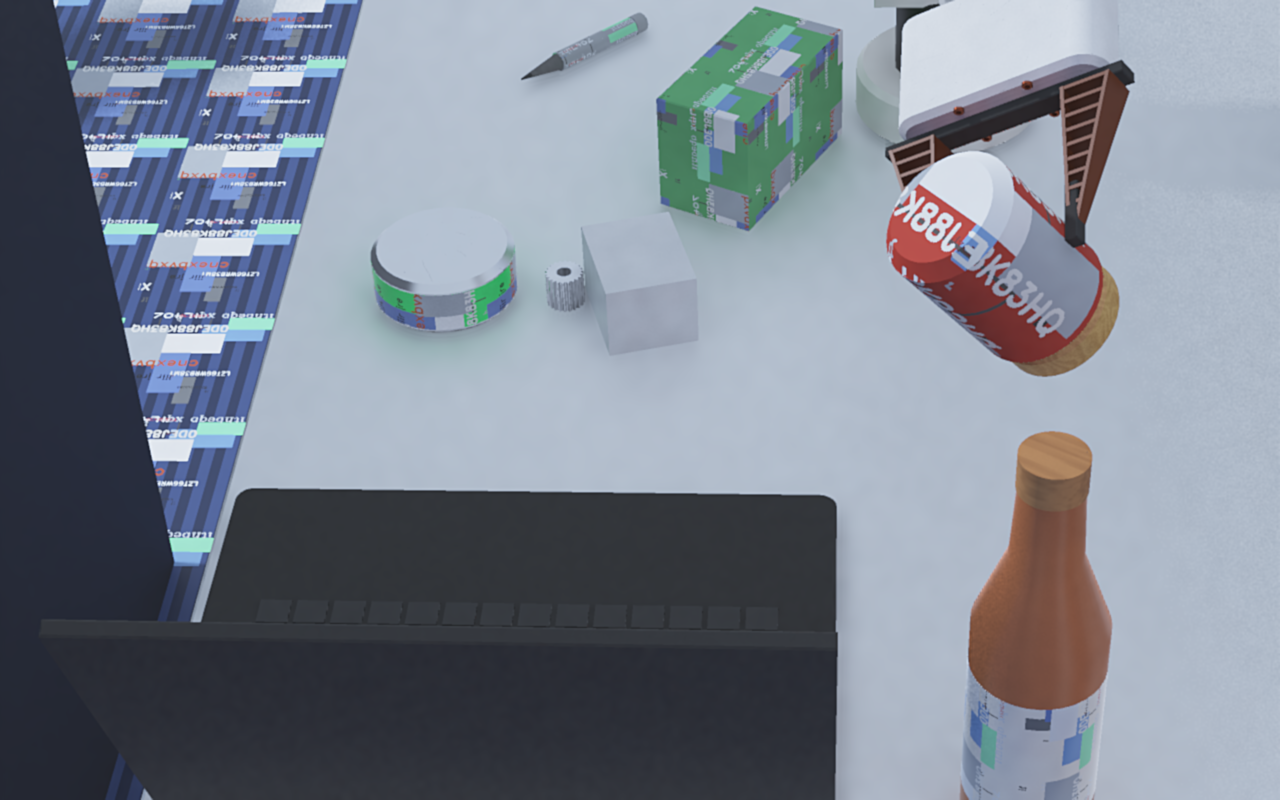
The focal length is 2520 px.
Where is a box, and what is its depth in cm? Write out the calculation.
Position in the image: (750, 117)
Edges: (665, 204), (833, 27)
Apparent size = √((833 − 665)² + (204 − 27)²) = 244 px
Physical size ≈ 15.2 cm
Distance = focal length × physical size ÷ apparent size = 2520 × 15.2 ÷ 244 = 157.0 cm
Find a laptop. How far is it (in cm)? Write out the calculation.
Position in the image: (485, 680)
Edges: (43, 644), (837, 644)
Apparent size = 837 − 43 = 794 px
Physical size ≈ 32.1 cm
Distance = focal length × physical size ÷ apparent size = 2520 × 32.1 ÷ 794 = 101.9 cm
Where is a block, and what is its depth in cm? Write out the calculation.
Position in the image: (640, 283)
Edges: (630, 218), (651, 348)
Apparent size = √((651 − 630)² + (348 − 218)²) = 132 px
Physical size ≈ 8.0 cm
Distance = focal length × physical size ÷ apparent size = 2520 × 8.0 ÷ 132 = 152.7 cm
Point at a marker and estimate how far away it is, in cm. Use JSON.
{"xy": [591, 45], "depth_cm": 169.1}
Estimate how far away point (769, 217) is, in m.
1.547
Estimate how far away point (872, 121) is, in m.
1.606
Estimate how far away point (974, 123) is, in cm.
108.8
